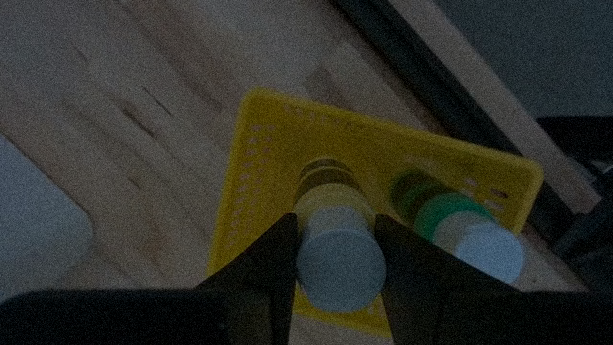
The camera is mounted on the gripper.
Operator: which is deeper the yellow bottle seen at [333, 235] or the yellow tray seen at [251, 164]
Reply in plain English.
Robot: That's the yellow tray.
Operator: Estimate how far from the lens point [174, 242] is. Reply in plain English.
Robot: I'd estimate 23.2 centimetres.
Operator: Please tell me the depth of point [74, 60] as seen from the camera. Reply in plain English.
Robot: It's about 21.2 centimetres away.
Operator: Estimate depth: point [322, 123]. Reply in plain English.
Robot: Somewhere near 19.4 centimetres.
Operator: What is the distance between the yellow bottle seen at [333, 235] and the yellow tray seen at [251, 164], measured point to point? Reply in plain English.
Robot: Roughly 10.6 centimetres in a straight line.
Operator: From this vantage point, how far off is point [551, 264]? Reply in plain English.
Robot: I'd estimate 21.9 centimetres.
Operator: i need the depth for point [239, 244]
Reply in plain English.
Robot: It's about 19.8 centimetres away.
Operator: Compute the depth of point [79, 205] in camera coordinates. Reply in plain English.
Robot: Maybe 22.9 centimetres.
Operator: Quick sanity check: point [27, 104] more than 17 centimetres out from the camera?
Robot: yes
